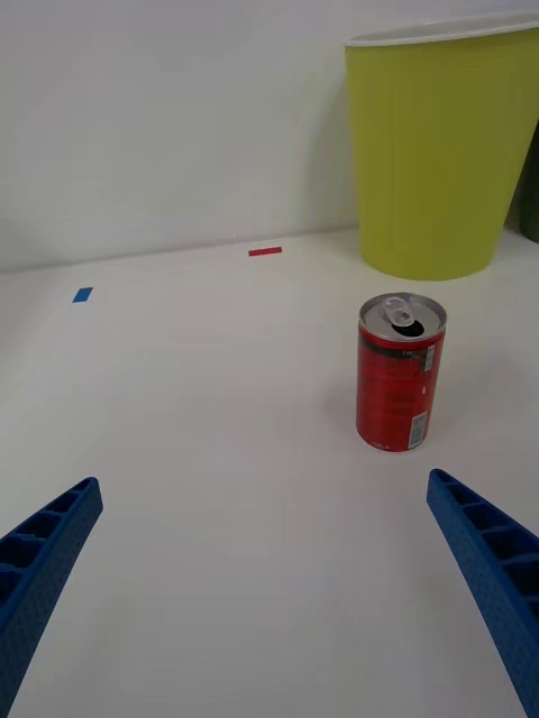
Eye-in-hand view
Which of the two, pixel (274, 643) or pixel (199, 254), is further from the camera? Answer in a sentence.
For pixel (274, 643) versus pixel (199, 254), the deeper object is pixel (199, 254).
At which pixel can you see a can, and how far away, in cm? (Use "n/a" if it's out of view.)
(402, 374), 26.6 cm
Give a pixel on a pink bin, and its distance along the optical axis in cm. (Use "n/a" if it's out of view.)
n/a
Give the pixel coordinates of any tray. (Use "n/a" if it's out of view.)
n/a
